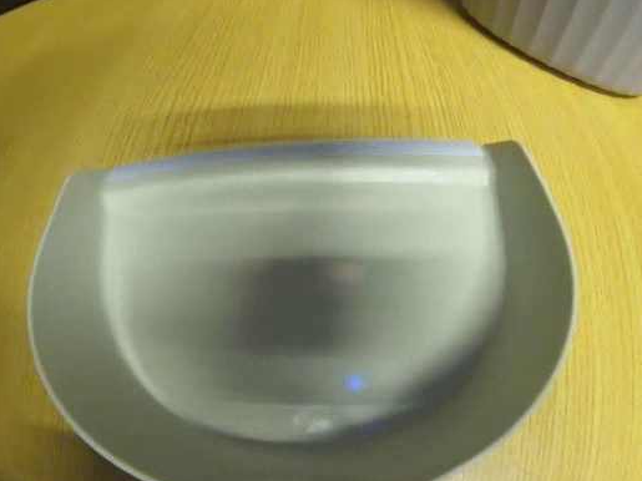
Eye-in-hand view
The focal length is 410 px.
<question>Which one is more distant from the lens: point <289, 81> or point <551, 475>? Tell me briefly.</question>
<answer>Point <289, 81>, it's more distant.</answer>
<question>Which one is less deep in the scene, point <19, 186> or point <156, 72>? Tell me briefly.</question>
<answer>Point <19, 186> is closer.</answer>
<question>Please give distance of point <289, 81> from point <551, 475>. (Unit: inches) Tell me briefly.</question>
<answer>Somewhere around 12.0 inches.</answer>
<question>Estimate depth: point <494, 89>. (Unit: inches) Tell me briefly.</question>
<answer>I'd say 9.7 inches.</answer>
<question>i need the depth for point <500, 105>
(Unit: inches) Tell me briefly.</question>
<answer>Close to 9.4 inches.</answer>
